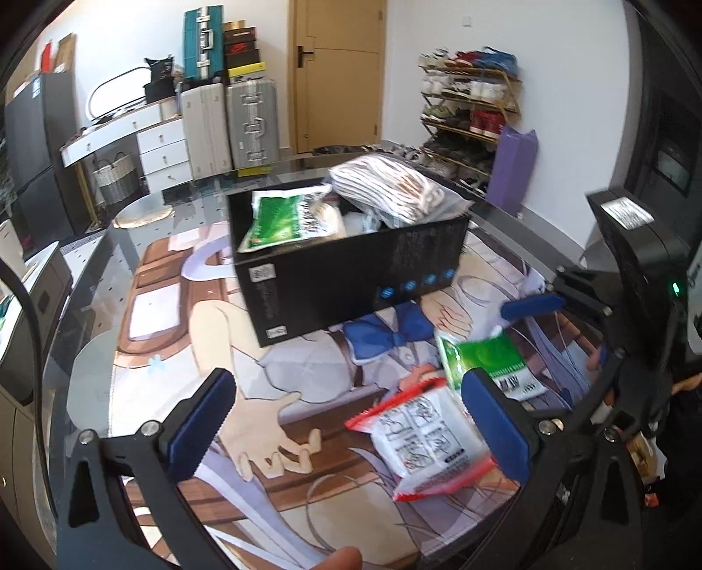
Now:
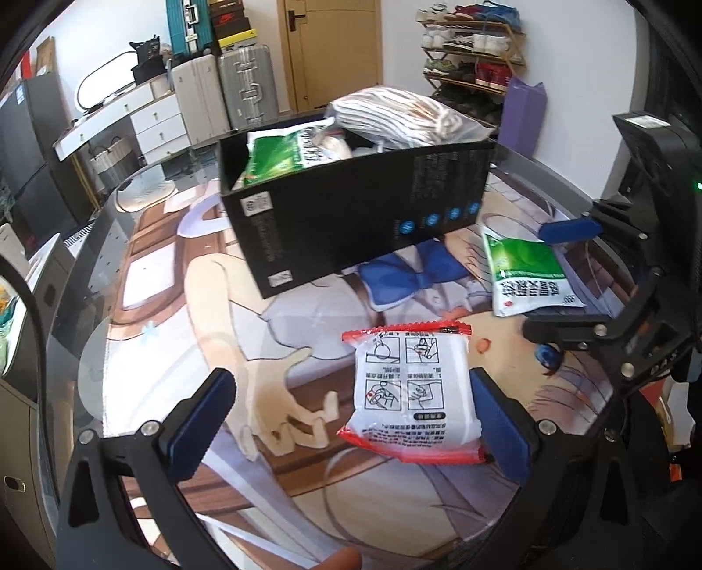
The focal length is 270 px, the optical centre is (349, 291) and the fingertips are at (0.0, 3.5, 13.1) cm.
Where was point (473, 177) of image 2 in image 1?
[449, 248]
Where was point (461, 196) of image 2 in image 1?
[437, 264]
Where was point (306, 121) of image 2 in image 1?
[306, 184]
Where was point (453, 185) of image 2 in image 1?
[430, 256]
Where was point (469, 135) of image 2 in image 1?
[449, 209]
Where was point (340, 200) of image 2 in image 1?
[332, 272]
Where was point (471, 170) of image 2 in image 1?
[447, 242]
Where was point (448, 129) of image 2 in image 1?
[430, 204]
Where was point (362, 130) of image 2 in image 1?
[354, 199]
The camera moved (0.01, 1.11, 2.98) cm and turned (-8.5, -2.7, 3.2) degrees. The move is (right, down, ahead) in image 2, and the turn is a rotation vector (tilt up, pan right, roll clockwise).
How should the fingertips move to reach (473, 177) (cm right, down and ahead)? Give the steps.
Same point in image 1: (449, 248)
Lens distortion: too large to triangulate
Depth ≈ 16.2 cm
Right of the camera ≈ 8.7 cm
Down from the camera ≈ -8.0 cm
From the fingertips = (right, down, depth) − fingertips = (8.7, -8.0, 16.2) − (0.0, 3.5, 13.1) = (8.7, -11.5, 3.1) cm
Would closing now pinch that exact spot? no
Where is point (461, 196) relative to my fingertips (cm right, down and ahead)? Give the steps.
Same point in image 1: (437, 264)
Lens distortion: too large to triangulate
Depth ≈ 17.1 cm
Right of the camera ≈ 8.0 cm
Down from the camera ≈ -6.8 cm
From the fingertips = (right, down, depth) − fingertips = (8.0, -6.8, 17.1) − (0.0, 3.5, 13.1) = (8.0, -10.3, 4.0) cm
Would closing now pinch that exact spot? no
